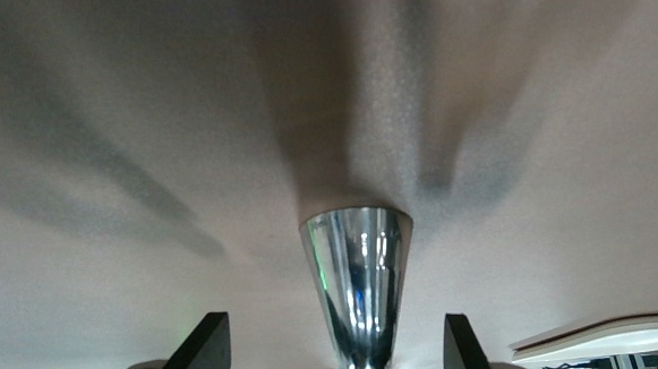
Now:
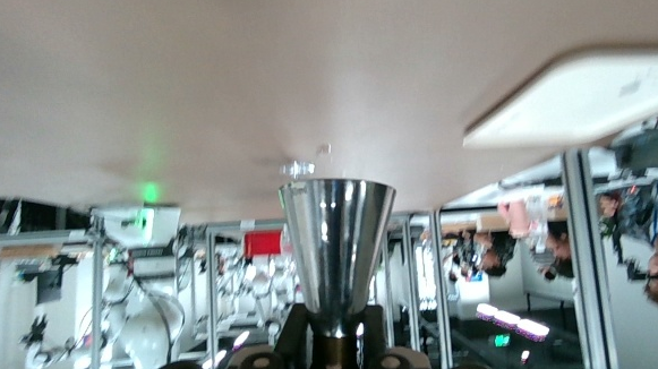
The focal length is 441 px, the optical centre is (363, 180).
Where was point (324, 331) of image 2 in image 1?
moved
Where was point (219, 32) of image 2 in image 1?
[298, 331]
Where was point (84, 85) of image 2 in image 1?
[160, 353]
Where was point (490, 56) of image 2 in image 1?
[545, 323]
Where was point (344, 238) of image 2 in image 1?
moved
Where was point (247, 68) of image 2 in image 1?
[314, 341]
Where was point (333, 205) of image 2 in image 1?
moved
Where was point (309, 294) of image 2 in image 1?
moved
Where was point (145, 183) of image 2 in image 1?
out of view
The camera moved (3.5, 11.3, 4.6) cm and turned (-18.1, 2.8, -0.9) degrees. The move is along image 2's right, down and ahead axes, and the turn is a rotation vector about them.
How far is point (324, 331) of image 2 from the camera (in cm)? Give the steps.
Match in image 1: it moved, so can't triangulate
Estimated depth ≈ 14.0 cm
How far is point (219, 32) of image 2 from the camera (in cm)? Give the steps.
Match in image 1: (298, 331)
Lens distortion: small
With the camera's turn undone = (298, 331) rotated by (18.1, -2.8, 0.9) degrees = (279, 186)
Disparity in y = 186 − 32 = 154 px
Pixels from centre = 186 − 180 = 6 px
Depth = (focal length × move down − pixels from centre × move ahead) / disparity = (441 × 11.3 − 6 × 4.6) / 154 = (4983.3 − 27.6) / 154 = 4955.7 / 154 = 32.2 cm
